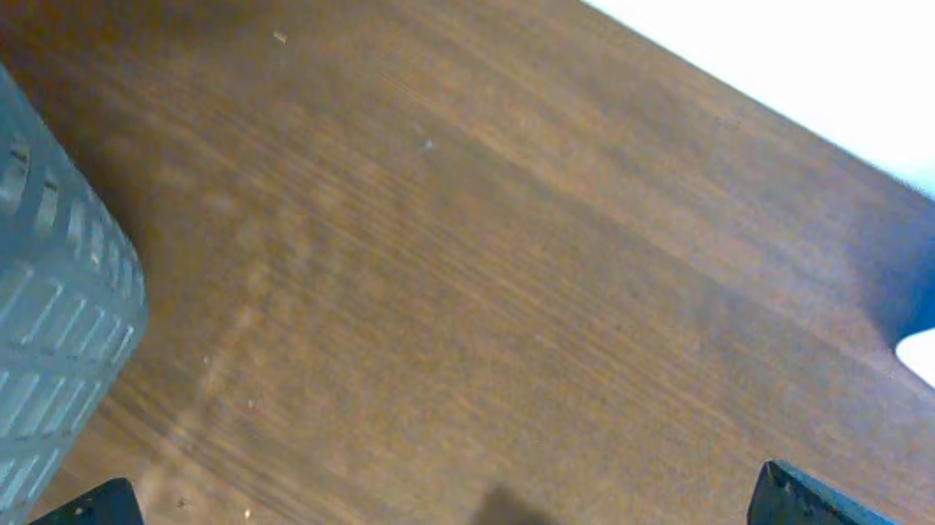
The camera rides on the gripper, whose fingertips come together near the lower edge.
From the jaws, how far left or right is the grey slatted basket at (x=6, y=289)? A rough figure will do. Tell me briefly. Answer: Should be 14 centimeters to the left.
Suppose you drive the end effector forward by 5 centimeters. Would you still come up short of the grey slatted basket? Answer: yes
